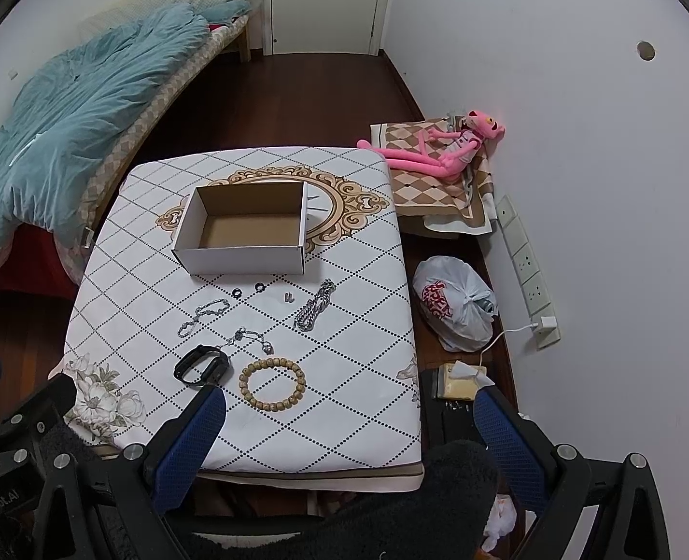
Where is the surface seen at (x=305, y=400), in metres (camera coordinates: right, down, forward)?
(-0.049, 0.147, 0.342)

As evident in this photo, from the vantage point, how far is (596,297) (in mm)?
449

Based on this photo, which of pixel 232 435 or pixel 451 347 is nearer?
pixel 232 435

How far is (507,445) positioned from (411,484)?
0.308 metres

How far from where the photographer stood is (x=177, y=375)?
0.337 m

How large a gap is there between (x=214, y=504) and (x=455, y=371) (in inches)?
28.08

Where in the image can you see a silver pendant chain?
(252, 337)

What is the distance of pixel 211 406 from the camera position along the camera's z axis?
0.093m

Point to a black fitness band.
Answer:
[203, 365]

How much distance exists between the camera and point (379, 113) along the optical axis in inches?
58.20

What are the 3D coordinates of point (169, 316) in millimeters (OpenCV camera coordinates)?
(-255, 49, 378)

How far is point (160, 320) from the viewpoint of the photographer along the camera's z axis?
14.68 inches

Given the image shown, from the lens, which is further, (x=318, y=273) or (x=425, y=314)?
(x=425, y=314)

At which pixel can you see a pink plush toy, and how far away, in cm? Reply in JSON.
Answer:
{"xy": [455, 162], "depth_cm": 79.2}

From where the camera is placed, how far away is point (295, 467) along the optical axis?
301 mm

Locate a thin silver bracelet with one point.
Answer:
[200, 312]

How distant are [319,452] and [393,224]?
1.186 feet

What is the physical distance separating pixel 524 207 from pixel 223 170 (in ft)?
2.422

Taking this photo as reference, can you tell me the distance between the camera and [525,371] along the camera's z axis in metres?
0.679

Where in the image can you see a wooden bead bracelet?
[273, 384]

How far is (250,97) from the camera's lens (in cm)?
150.2

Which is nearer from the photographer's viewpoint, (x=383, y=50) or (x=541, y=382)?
(x=541, y=382)

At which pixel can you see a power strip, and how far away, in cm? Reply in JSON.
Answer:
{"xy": [525, 270], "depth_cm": 69.5}
